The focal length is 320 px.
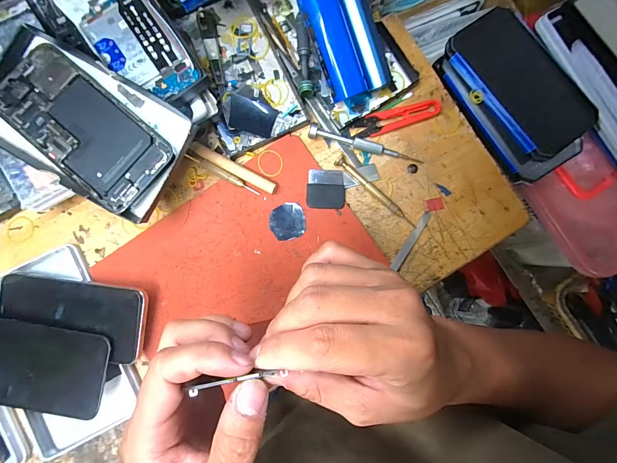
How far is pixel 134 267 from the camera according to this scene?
33.2cm

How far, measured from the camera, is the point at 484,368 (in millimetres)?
214

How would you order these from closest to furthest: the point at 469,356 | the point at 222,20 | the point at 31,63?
the point at 469,356
the point at 31,63
the point at 222,20

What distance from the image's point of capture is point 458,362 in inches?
7.98

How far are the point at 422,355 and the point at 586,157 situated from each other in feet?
1.28

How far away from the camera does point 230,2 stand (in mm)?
356

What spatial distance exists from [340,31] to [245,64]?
10.9cm

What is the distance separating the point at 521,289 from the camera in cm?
52.8

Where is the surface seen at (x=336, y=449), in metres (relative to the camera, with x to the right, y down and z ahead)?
(0.026, 0.204, 0.303)

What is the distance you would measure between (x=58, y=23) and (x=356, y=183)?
32.6 centimetres

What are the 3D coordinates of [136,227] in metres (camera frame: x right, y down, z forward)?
(-0.180, -0.004, 0.338)

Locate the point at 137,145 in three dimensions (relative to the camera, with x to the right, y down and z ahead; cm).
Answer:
(-14.9, -7.5, 28.1)

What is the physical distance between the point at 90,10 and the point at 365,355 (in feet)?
1.24

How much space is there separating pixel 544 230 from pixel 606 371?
180 mm

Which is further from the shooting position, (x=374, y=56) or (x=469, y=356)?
(x=374, y=56)

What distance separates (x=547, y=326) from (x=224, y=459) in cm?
55.1

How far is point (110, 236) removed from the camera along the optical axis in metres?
0.34

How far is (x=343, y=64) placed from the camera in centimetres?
31.8

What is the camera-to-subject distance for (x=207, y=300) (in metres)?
0.33

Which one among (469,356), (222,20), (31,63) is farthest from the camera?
(222,20)

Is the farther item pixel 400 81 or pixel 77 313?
pixel 400 81

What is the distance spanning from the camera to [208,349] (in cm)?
16.5

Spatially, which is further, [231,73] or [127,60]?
[231,73]
